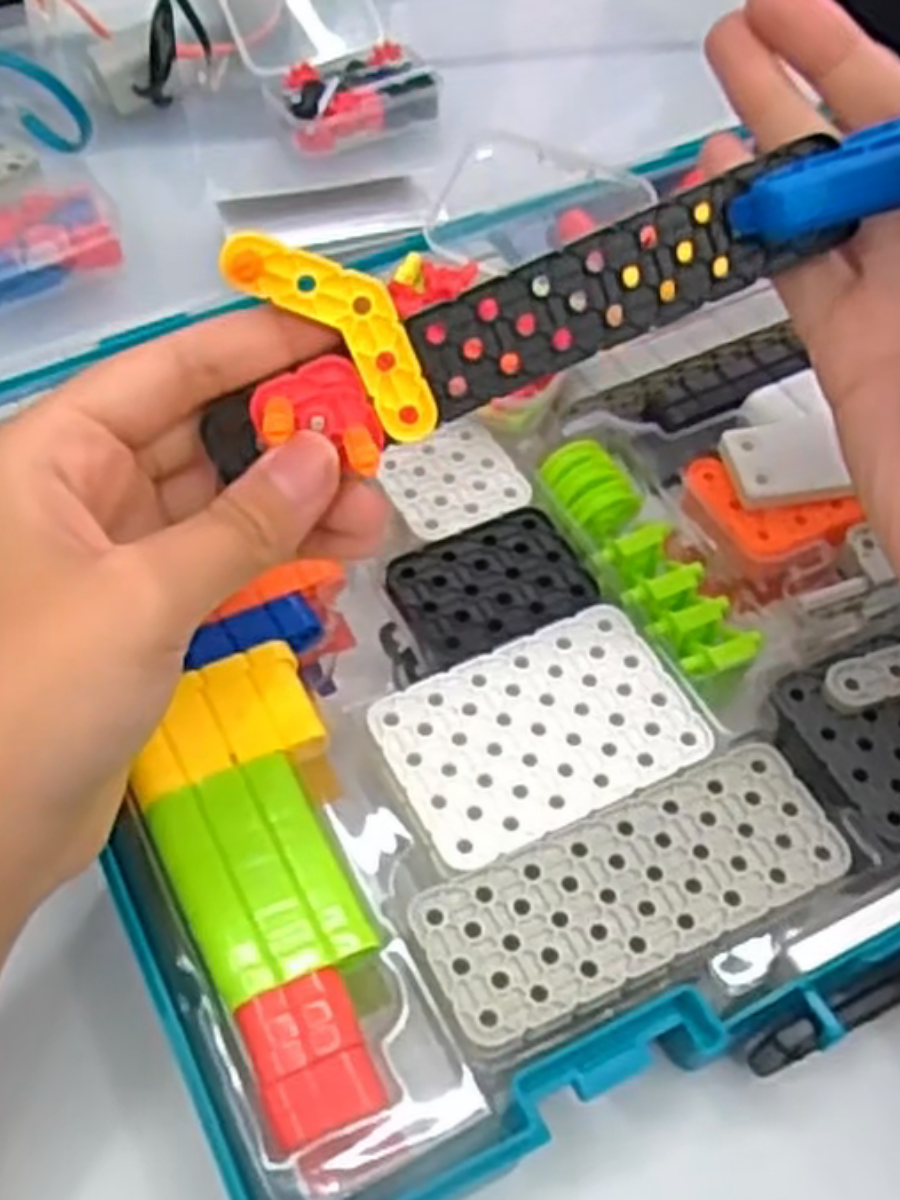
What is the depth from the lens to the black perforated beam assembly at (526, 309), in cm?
27.1
